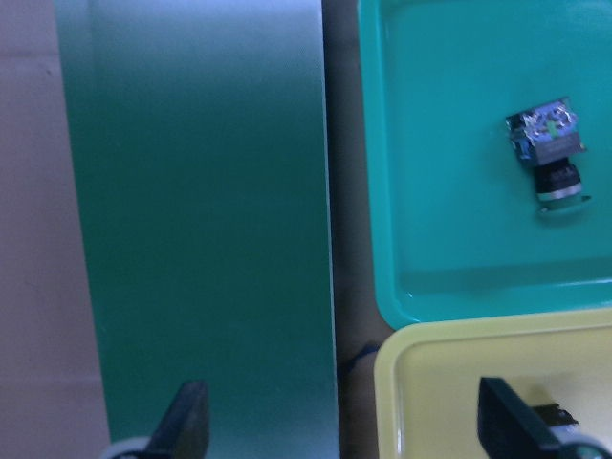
Distance and direction, both horizontal and vertical, from the gripper's aim to the long dark-green conveyor belt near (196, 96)? Report lengths in cm. Leave out the unit. Count left and down as positive.
Answer: [7.6, -12.6]
Looking down the gripper's axis, how far ahead of the tips is the long dark-green conveyor belt? Report lengths in cm. Leave out the unit.
Answer: 10.4
